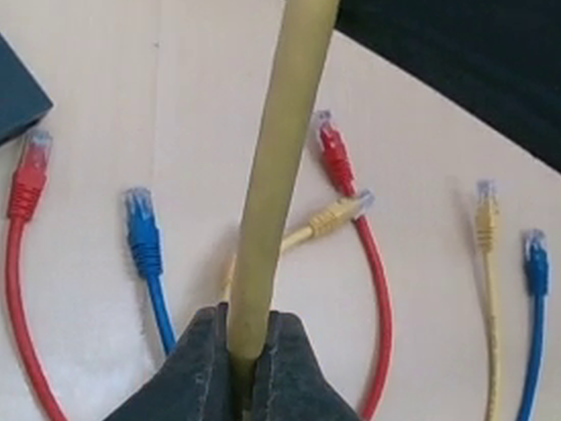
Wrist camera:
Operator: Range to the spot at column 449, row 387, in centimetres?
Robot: 45.7
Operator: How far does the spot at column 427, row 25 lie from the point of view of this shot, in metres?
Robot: 0.092
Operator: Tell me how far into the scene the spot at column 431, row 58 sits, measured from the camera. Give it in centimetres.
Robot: 9.2
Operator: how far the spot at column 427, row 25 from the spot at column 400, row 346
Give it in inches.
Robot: 14.6
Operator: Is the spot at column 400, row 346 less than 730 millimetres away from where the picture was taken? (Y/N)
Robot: Y
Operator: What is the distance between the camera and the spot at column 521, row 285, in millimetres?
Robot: 511
